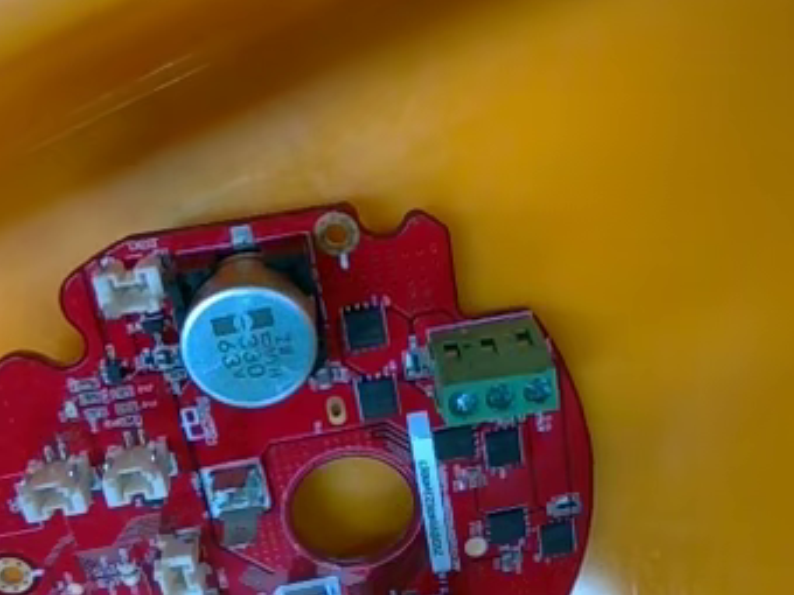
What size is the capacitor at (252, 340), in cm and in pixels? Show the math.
Actual size: about 1.6 cm
Edges: (201, 289), (298, 387)
Size in the image = sqrt((298 - 201)^2 + (387 - 289)^2) = 138 px
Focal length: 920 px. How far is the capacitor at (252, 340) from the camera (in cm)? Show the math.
Depth = focal length * actual size / size in the image = 920 * 1.6 / 138 = 10.7 cm
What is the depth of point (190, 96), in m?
0.12
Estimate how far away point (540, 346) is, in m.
0.12
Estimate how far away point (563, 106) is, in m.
0.12
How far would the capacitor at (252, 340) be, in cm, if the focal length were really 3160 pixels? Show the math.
Depth = focal length * actual size / size in the image = 3160 * 1.6 / 138 = 36.6 cm
